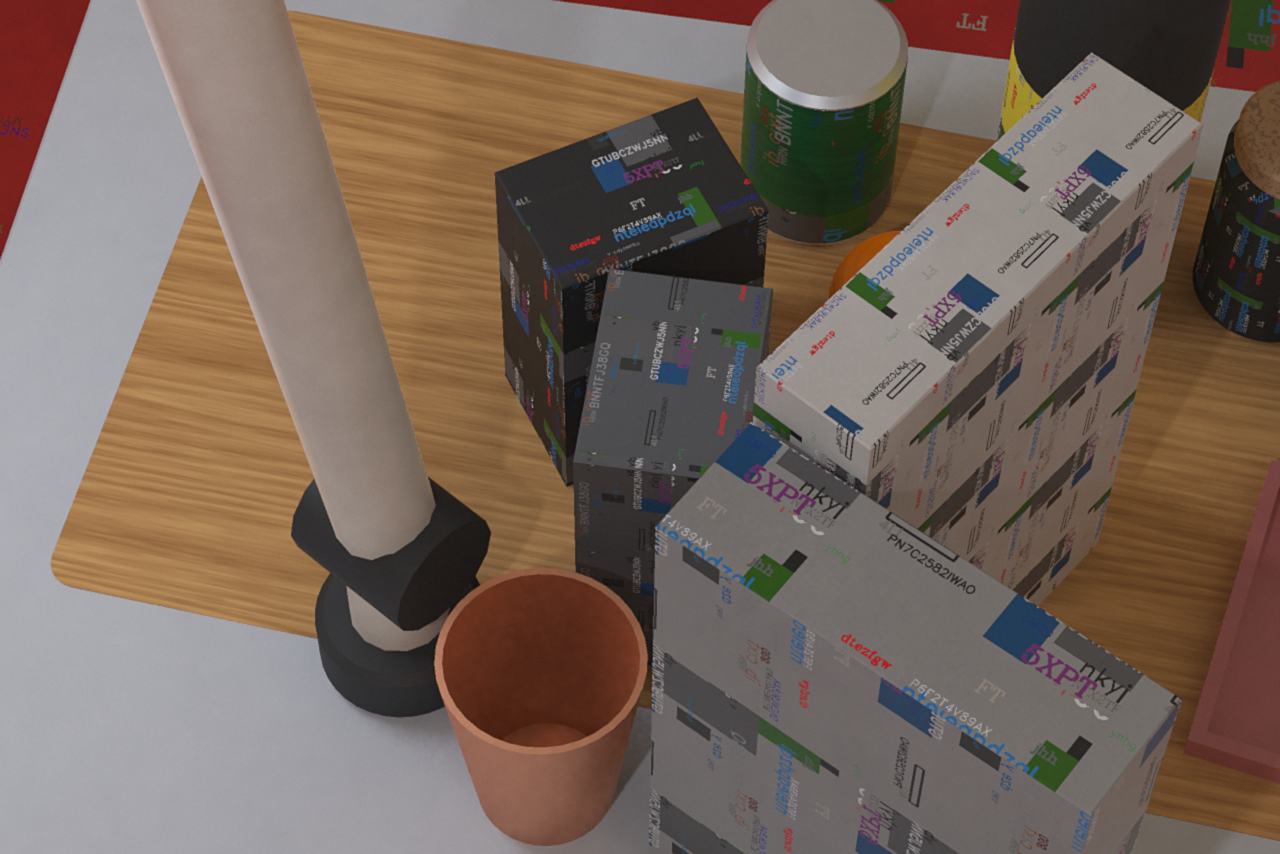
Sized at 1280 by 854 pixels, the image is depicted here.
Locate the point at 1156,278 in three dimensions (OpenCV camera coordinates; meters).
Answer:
(0.203, -0.058, 1.214)

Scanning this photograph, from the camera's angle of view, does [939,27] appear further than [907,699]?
Yes

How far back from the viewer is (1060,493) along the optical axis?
4.235 feet

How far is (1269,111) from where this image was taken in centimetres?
137.7

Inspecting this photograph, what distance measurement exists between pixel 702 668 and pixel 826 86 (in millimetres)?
366

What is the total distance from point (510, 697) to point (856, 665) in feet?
0.98

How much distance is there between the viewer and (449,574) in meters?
1.27

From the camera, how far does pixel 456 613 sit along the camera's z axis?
1.25m

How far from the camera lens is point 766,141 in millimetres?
1432

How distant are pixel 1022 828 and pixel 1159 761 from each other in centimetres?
5.8

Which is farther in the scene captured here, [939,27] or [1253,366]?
[939,27]

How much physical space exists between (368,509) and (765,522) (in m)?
0.20

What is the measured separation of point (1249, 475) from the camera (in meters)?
1.41

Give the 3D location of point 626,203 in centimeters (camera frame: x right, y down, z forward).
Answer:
(-0.6, -9.4, 130.2)

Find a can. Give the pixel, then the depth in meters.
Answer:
(823, 115), 1.398 meters

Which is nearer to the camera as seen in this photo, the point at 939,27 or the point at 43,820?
the point at 43,820

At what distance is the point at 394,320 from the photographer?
1.46 metres

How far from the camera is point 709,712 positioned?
1.15 metres
